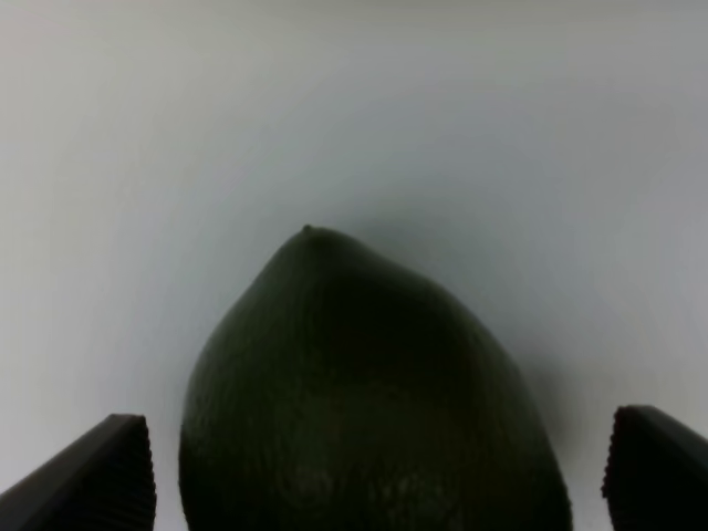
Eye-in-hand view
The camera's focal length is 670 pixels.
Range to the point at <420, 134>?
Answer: 15.0 cm
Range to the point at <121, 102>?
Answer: 14.9 cm
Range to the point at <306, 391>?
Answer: 9.1 cm
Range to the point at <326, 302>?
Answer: 9.9 cm
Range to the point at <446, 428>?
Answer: 9.0 cm
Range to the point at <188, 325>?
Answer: 15.0 cm
